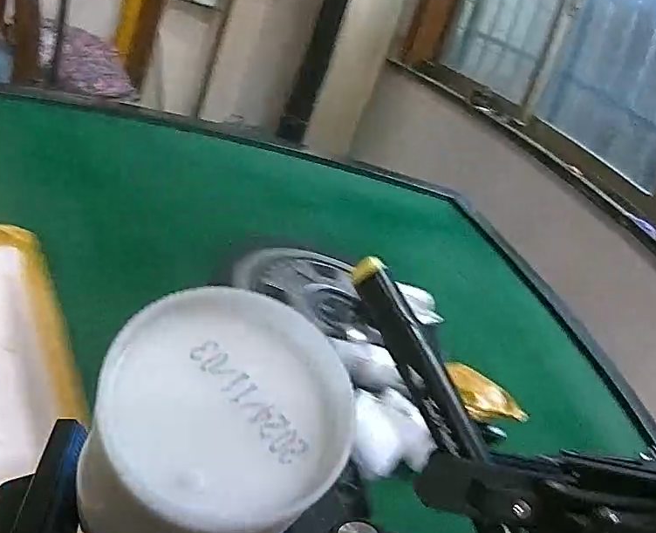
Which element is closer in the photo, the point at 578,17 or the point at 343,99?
the point at 578,17

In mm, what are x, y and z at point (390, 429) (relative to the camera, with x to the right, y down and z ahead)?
(43, 101, 331)

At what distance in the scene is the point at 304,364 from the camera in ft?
0.23

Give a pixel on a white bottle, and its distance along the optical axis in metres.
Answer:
(220, 420), 0.061 metres

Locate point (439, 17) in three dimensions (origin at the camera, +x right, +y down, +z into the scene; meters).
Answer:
(0.545, -1.055, 2.147)

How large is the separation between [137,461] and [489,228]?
933 mm

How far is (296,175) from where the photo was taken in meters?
0.75

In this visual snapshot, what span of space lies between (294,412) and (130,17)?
2331mm

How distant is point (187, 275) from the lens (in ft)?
1.42

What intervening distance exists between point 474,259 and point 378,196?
0.571 feet

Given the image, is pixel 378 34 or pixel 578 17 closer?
pixel 578 17

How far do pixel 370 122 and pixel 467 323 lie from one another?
1913 millimetres

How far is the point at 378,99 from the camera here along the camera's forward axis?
234.2 centimetres

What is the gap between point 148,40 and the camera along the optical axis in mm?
2060

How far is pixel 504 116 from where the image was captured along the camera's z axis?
182.8 cm

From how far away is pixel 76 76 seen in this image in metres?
1.76

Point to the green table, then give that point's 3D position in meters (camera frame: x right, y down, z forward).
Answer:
(189,176), at (-0.157, -0.105, 0.604)

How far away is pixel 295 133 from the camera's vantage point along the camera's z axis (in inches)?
86.58

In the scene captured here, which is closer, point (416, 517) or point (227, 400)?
point (227, 400)
